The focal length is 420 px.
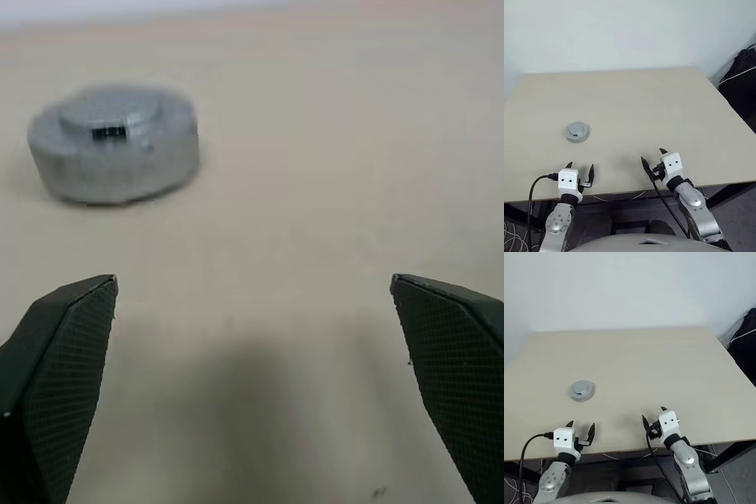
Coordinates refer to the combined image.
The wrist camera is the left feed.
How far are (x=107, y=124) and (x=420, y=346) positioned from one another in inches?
5.75

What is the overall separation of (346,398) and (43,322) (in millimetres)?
79

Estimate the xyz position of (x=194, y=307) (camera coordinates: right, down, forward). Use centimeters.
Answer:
(-1.9, 1.8, 13.8)

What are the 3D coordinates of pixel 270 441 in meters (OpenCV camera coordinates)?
(0.005, 0.048, 0.106)

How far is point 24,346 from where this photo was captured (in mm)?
62

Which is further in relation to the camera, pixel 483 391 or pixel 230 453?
pixel 230 453

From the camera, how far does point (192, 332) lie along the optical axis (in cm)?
12.9

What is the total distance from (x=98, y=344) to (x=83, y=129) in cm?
12.0

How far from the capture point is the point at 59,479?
0.064 meters

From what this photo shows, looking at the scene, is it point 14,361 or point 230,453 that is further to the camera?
point 230,453

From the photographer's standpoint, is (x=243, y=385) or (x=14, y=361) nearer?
(x=14, y=361)

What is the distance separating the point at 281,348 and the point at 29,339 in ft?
0.255

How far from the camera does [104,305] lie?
3.55 inches

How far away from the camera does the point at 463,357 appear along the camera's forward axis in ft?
0.247

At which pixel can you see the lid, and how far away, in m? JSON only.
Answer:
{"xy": [114, 139], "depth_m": 0.173}

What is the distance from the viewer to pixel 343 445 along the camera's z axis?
102 mm

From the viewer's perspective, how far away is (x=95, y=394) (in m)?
0.081

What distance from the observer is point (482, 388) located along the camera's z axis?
2.77 inches
